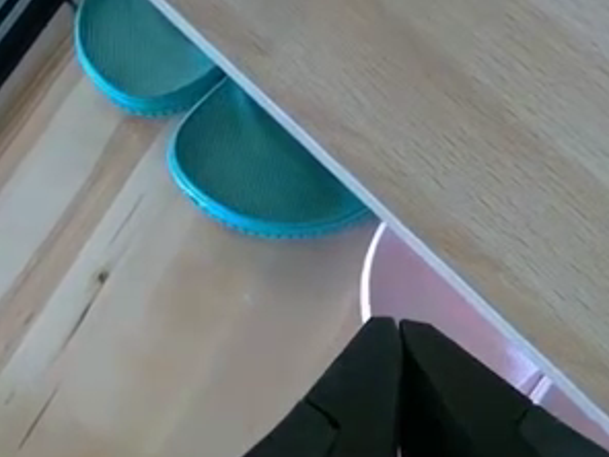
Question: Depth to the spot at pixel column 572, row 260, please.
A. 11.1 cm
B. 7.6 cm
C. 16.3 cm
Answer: C

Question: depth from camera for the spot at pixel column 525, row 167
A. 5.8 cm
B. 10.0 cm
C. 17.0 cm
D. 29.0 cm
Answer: C

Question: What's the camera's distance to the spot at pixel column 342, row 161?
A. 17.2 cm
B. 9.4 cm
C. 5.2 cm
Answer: A

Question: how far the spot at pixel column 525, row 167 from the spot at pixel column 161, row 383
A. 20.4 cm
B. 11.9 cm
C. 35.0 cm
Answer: A

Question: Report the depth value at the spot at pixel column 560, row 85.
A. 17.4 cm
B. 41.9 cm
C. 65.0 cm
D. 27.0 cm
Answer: A

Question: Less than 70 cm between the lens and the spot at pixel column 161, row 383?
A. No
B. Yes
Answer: B

